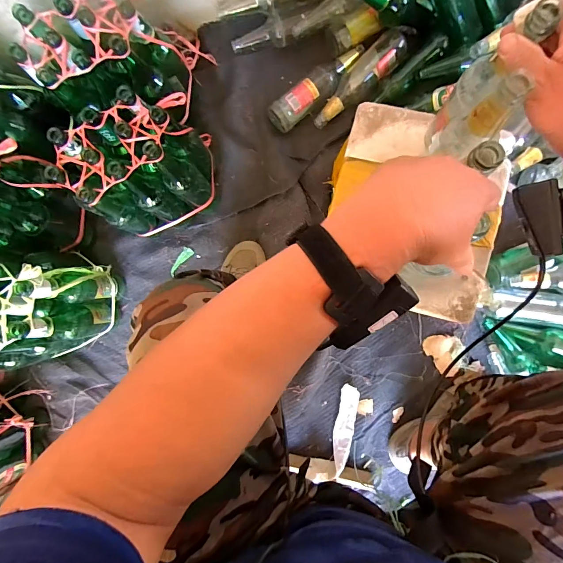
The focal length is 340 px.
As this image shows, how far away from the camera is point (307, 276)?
20.2cm

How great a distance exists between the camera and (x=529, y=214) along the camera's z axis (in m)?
0.310

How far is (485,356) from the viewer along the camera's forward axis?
0.750 meters

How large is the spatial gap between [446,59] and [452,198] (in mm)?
709

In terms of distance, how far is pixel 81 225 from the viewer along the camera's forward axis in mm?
765

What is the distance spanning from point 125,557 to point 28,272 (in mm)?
537

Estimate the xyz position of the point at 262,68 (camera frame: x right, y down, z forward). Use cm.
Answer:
(-4.6, -51.9, 81.8)

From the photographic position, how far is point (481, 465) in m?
0.359

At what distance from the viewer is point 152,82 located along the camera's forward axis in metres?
0.651

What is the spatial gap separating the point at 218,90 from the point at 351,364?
2.374 ft

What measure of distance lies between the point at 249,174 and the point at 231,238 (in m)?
0.164

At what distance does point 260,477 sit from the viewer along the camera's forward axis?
0.326 metres

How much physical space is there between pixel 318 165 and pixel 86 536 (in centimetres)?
76.7

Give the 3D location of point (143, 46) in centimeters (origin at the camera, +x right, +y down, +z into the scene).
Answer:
(-26.3, -44.7, 63.9)

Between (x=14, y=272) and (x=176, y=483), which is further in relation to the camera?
(x=14, y=272)

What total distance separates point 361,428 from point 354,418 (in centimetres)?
2.9

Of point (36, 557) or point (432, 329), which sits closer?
point (36, 557)

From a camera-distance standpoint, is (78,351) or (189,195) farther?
(78,351)

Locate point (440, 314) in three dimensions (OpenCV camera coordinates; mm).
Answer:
(255, 53, 540)

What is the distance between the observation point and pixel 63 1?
1.869 feet

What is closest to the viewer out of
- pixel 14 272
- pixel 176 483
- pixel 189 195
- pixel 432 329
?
pixel 176 483

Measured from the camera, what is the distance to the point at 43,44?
59.8 cm

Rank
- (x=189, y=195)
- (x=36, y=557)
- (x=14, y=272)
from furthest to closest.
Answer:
(x=189, y=195) > (x=14, y=272) > (x=36, y=557)
